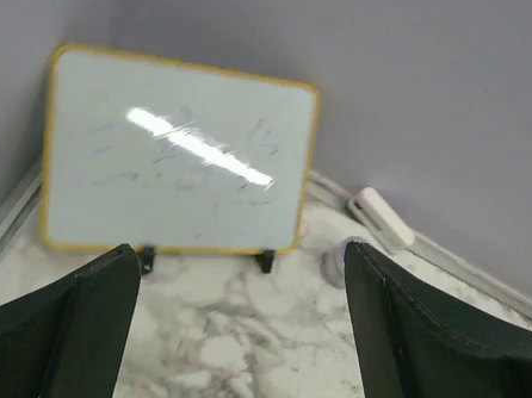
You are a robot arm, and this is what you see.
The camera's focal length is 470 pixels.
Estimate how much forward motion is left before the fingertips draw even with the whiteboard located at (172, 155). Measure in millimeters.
287 mm or so.
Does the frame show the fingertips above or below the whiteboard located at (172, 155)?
In the frame, the fingertips are below the whiteboard located at (172, 155).
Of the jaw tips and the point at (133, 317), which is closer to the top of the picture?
The jaw tips are nearer the top of the picture than the point at (133, 317).
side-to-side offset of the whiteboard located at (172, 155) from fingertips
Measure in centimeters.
9.1 cm left or so.
